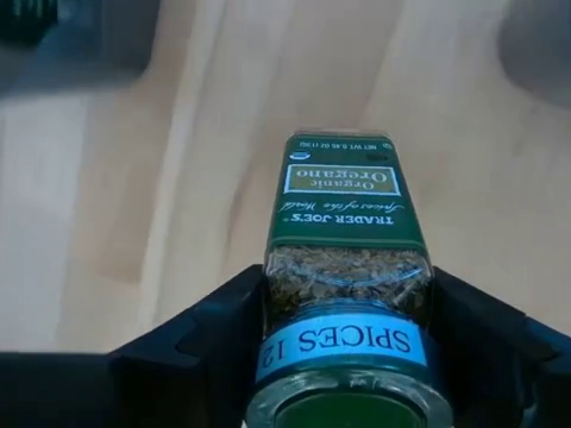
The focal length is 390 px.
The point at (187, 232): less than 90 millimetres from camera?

no

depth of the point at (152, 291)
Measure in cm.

23.5 centimetres

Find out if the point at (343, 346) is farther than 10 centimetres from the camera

no

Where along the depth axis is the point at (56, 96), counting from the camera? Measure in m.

0.213 metres

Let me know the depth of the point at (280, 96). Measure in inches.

7.6 inches

